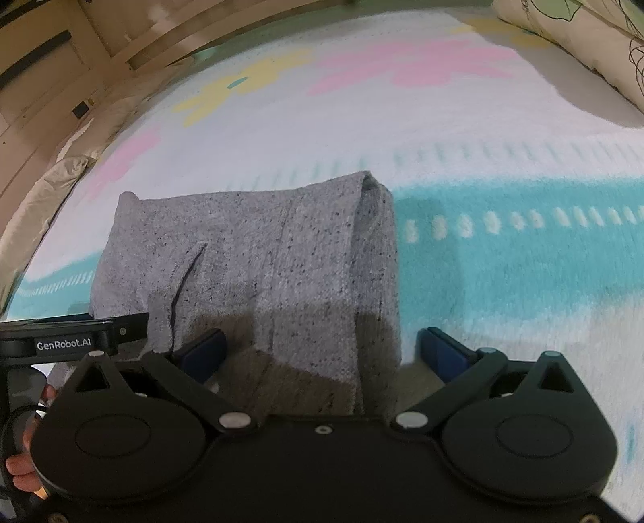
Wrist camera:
Estimate the real-world distance between the blanket at (x=502, y=261) and point (x=187, y=126).
1. 365 mm
2. 545 mm
2
Is the blanket at (x=502, y=261) or is point (x=516, y=189) the farther one from the camera?
1. point (x=516, y=189)
2. the blanket at (x=502, y=261)
1
Tell me the distance between the camera and point (x=228, y=171).
1. 304 mm
2. 438 mm
1
Where along the depth axis is point (x=187, y=126), counting from the camera?
1. 244 mm
2. 465 mm
3. 67 mm
4. 128 mm
2
Point (x=78, y=198): less than 1000 mm from camera?
1. Yes
2. No
1
Please compute the straight-line distance between point (x=417, y=136) and point (x=547, y=287).
1. 657 mm
2. 337 mm
3. 173 mm
3
checking depth order, point (x=417, y=136) or point (x=464, y=270) nearer the camera?
1. point (x=464, y=270)
2. point (x=417, y=136)
1
